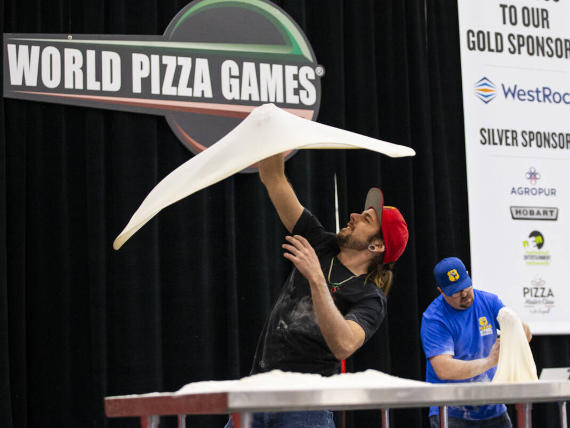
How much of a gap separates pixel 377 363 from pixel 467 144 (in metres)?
1.47

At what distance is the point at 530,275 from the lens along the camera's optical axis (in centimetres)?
806

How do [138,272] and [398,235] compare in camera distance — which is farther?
[138,272]

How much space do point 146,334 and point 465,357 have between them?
1.56m

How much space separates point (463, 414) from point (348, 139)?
202 cm

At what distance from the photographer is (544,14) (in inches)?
340

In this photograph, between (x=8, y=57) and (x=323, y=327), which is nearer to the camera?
(x=323, y=327)

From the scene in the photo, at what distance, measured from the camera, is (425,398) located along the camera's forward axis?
2.35 m

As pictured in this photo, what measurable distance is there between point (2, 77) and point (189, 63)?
99 centimetres

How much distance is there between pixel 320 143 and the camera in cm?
387

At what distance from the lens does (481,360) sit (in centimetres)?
518

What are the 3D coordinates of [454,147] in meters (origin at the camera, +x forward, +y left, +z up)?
(8.12, -0.93, 0.37)

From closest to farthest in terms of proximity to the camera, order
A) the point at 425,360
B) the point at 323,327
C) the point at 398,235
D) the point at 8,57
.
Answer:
the point at 323,327 → the point at 398,235 → the point at 8,57 → the point at 425,360

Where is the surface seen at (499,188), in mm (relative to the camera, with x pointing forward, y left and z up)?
(8109, -1182, 140)

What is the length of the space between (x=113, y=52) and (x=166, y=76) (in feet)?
0.96

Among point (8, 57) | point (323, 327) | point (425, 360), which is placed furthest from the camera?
point (425, 360)

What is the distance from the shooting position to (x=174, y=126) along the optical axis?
694 centimetres

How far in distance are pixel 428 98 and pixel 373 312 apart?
13.4 ft

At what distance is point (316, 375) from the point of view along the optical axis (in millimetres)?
2641

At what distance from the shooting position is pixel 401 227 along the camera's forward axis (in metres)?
4.57

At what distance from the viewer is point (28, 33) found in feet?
21.6

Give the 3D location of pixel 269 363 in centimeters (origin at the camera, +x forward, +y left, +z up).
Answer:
(391, 4, -40)

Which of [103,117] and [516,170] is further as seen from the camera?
[516,170]
